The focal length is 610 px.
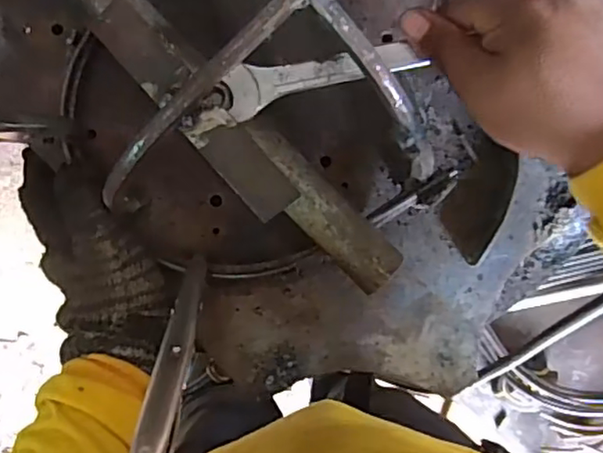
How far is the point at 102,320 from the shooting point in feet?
1.248

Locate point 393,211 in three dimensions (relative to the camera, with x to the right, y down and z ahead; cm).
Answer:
(5.9, -1.1, 39.8)

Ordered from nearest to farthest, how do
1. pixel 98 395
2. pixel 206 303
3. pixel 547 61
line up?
pixel 547 61
pixel 98 395
pixel 206 303

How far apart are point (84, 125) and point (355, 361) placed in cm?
24.2

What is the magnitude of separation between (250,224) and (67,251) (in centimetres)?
11.8

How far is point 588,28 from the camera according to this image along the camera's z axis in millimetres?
297

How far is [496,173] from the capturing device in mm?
417

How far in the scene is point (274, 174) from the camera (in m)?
0.317

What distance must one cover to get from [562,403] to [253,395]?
1.437ft

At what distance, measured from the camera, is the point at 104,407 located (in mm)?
354

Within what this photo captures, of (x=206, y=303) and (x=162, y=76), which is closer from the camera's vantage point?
(x=162, y=76)

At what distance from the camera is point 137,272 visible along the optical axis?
376 millimetres

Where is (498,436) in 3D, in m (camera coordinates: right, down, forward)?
(0.224, 0.236, 0.743)

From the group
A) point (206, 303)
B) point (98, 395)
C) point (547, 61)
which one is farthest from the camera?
point (206, 303)

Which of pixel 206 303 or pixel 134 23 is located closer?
pixel 134 23

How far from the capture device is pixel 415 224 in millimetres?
417

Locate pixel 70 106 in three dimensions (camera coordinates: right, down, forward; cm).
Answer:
(-15.6, -8.2, 39.4)

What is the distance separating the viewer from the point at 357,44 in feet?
0.978

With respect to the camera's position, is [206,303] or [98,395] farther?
[206,303]

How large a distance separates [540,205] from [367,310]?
0.136 meters

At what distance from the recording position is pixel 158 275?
38.8 centimetres

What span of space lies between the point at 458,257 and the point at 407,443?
122 mm

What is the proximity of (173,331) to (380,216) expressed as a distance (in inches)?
6.03
